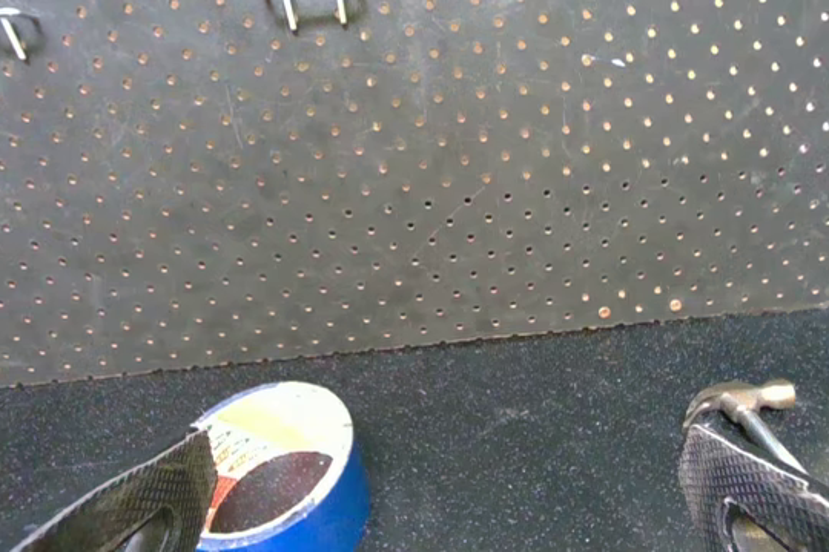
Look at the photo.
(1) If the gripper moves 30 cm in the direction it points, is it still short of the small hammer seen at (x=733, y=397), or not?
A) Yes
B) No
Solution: B
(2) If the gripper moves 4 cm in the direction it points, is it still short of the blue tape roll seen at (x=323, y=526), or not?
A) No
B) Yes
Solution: B
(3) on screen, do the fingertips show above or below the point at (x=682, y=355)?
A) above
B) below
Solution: B
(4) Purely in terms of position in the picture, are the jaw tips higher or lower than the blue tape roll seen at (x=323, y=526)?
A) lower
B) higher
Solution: B
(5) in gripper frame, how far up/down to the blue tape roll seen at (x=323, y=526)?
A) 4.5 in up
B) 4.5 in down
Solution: B
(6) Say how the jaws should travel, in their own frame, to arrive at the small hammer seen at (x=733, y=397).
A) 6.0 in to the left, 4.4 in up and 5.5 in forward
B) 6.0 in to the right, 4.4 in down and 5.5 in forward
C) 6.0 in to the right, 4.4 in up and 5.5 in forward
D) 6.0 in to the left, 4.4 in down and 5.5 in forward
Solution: B
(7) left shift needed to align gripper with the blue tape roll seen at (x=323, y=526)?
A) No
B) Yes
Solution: B
